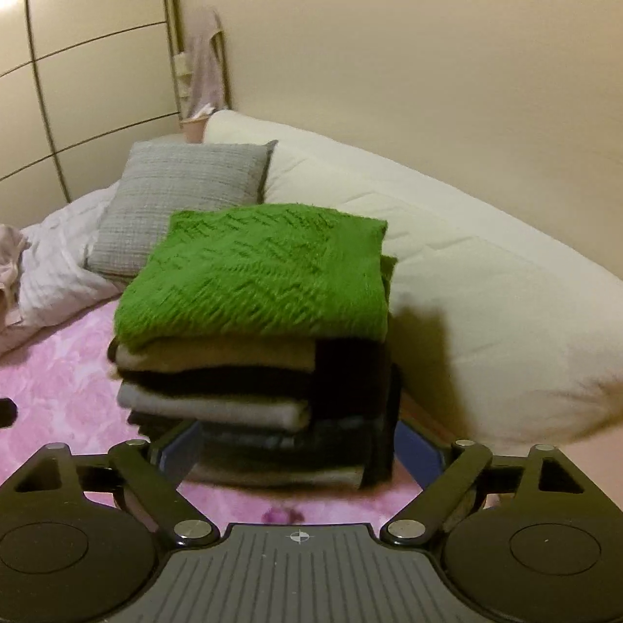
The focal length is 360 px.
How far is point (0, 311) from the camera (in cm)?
68.8
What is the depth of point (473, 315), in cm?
49.6
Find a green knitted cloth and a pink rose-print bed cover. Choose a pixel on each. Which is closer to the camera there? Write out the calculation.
Green knitted cloth: at (260, 269), depth ≈ 36.2 cm
Pink rose-print bed cover: at (60, 381), depth ≈ 70.3 cm
Comparison: 36.2 < 70.3
Answer: green knitted cloth
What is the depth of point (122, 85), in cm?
160.7
